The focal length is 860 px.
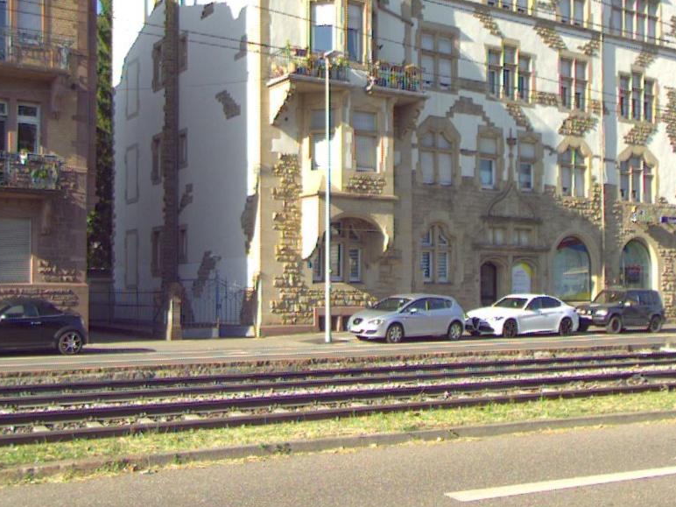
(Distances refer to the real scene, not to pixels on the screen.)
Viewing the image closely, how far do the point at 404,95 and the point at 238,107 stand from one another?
6.21 metres

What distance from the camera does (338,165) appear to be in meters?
30.0

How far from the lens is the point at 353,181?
3021cm

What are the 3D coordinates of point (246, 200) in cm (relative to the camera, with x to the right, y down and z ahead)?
(-319, -176, 2960)

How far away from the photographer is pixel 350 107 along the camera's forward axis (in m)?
30.6

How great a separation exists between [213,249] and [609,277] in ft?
51.3

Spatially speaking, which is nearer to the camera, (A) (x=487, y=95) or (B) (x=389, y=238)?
(B) (x=389, y=238)

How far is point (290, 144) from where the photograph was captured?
1180 inches

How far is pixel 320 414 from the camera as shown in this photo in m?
9.01

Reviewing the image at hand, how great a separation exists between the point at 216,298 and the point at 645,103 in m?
23.9

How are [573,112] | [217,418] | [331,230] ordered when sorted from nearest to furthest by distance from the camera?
1. [217,418]
2. [331,230]
3. [573,112]

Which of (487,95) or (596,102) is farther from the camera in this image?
(596,102)

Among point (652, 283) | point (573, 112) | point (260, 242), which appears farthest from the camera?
point (652, 283)

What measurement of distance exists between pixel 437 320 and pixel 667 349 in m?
9.50

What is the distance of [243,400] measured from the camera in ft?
37.4

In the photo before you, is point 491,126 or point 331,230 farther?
point 491,126

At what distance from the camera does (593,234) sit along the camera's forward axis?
129 ft

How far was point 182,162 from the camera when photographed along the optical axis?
34118mm

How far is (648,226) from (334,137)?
1881cm

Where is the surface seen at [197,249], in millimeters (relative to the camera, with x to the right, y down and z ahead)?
(-5454, -170, 32913)

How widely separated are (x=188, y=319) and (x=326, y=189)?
6.34 meters

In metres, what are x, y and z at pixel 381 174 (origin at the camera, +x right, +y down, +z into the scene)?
(1.49, -2.70, 30.99)

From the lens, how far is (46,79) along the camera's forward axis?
990 inches
